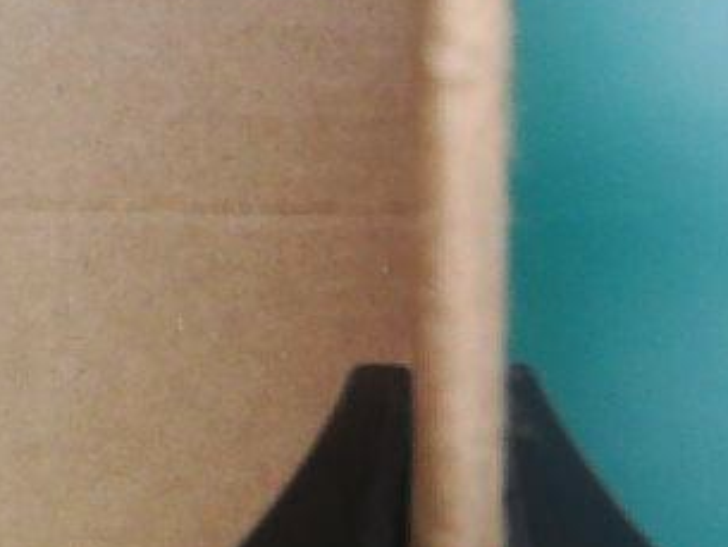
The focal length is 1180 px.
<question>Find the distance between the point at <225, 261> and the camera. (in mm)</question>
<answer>~173 mm</answer>
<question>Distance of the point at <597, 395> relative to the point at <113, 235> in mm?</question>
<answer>~75 mm</answer>
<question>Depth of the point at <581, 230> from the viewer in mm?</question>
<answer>~169 mm</answer>
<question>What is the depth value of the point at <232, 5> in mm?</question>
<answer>~162 mm</answer>
